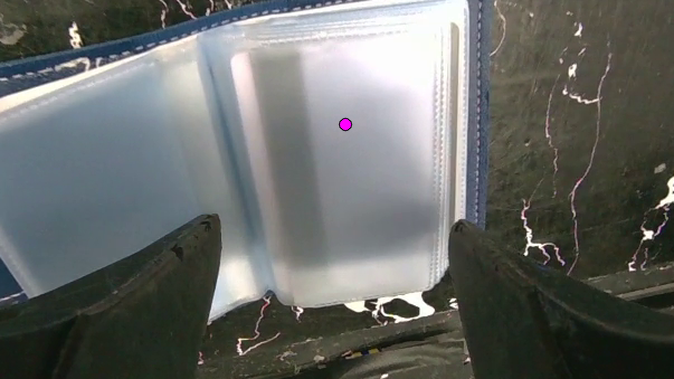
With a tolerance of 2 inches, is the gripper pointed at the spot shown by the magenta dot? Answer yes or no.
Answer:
Yes
